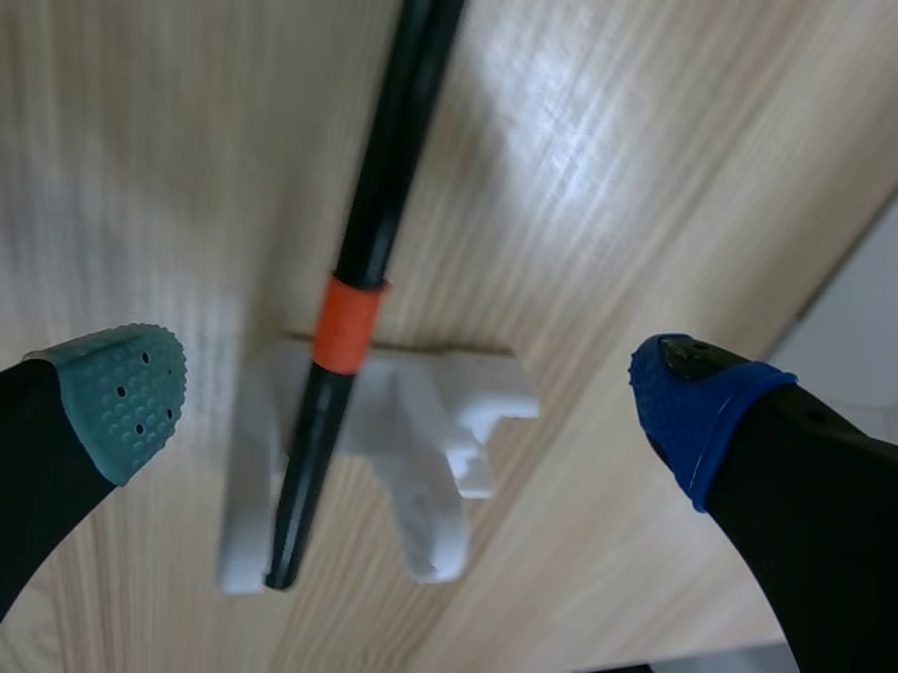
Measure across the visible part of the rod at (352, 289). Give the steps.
Real size: about 1.1 cm
Opposite edges: (329, 283), (379, 297)
Apparent size = sqrt((379 - 329)^2 + (297 - 283)^2) = 52 px
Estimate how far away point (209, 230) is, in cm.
13.1
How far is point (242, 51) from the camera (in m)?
0.108
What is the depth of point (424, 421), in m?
0.152
